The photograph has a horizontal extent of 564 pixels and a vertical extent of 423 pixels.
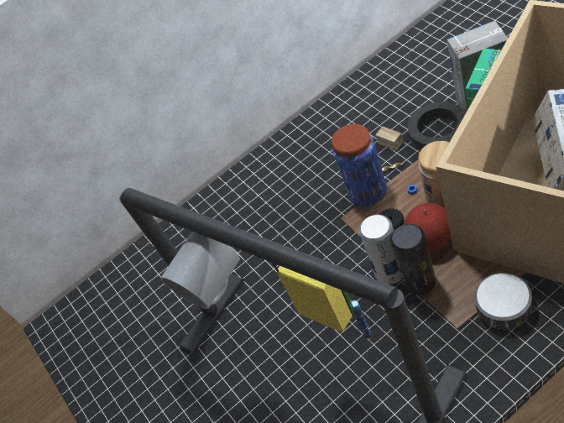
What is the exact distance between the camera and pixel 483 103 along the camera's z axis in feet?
3.788

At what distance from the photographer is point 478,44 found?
1.302 m

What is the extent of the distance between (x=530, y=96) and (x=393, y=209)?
0.330m

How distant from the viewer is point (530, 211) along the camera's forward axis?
1054 millimetres

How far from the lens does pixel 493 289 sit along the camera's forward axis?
1.147 meters

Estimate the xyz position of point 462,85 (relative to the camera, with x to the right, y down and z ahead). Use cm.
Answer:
(32.7, -23.0, 135.1)

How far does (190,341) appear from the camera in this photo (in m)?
1.288

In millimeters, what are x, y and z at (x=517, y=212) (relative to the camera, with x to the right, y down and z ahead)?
(340, 2, 1074)

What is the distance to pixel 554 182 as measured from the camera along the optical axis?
119.6 centimetres

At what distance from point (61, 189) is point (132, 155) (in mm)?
149

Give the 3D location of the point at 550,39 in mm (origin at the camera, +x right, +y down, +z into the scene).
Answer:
(461, -296, 1273)

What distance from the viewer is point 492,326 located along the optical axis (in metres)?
1.144

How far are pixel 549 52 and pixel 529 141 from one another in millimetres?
159

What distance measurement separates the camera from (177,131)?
148.5 cm

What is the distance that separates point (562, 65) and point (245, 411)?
31.76 inches

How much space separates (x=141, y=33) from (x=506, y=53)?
0.626m

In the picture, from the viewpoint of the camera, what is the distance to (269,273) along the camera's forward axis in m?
1.341
